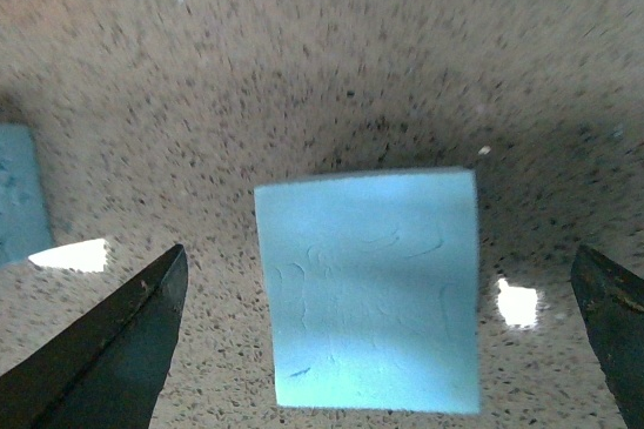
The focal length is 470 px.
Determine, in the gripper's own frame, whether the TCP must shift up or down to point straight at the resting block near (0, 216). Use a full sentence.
In the tool frame, pointing straight at the resting block near (0, 216) requires the gripper to move down.
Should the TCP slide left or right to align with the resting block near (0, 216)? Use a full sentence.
Relative to the end effector, the resting block near (0, 216) falls on the left.
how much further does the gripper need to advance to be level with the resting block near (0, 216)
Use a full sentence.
Measured along the approach axis, the fingertips are short of the resting block near (0, 216) by 7.3 cm.
